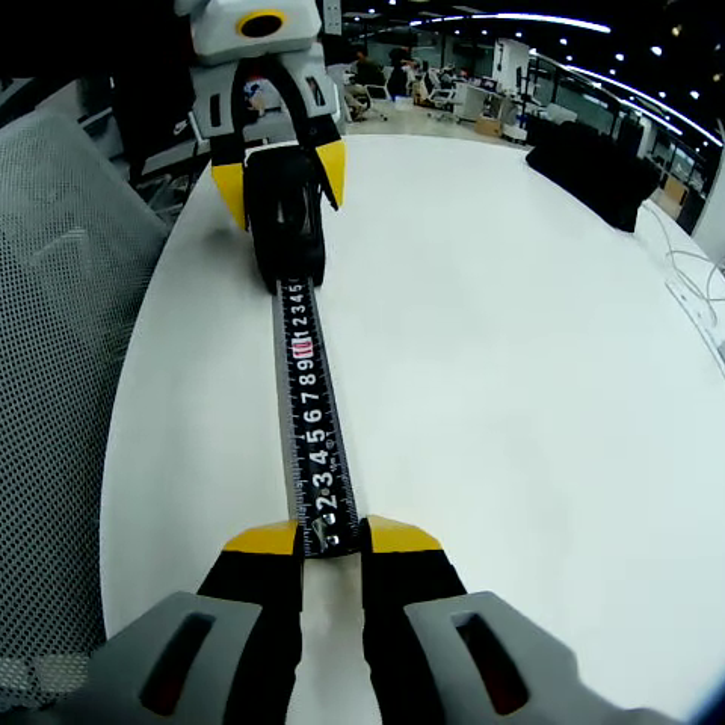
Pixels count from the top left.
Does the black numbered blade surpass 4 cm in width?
no
